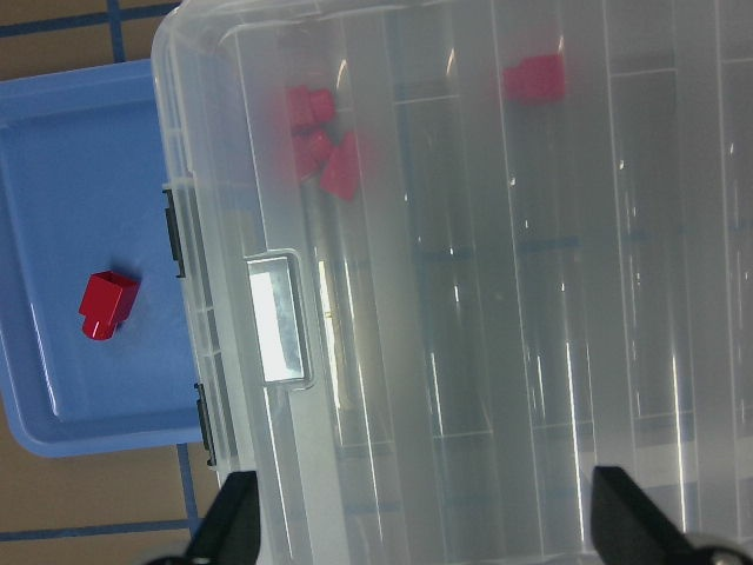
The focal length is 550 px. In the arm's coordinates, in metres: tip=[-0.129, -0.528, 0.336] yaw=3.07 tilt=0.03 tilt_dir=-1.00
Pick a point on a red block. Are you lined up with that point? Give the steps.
Red block: pixel (108, 299)
Spot straight below the gripper: (403, 316)
Offset right in the image ~ -0.253 m
Offset up in the image ~ 0.023 m
Image right, in the arm's axes = (cos(yaw), sin(yaw)) = (cos(3.07), sin(3.07)) = (-0.997, 0.072)
Image up, in the arm's axes = (-sin(yaw), cos(yaw)) = (-0.072, -0.997)
Move = offset right * image right + offset up * image up = -0.253 * (-0.997, 0.072) + 0.023 * (-0.072, -0.997) = (0.251, -0.041) m
Target = tip + move = (-0.129, -0.528) + (0.251, -0.041) = (0.122, -0.569) m
Distance to move = sqrt(0.251**2 + (-0.041)**2) = 0.254 m
Lined up (within 0.02 m)? 0.254 >= 0.02, so no
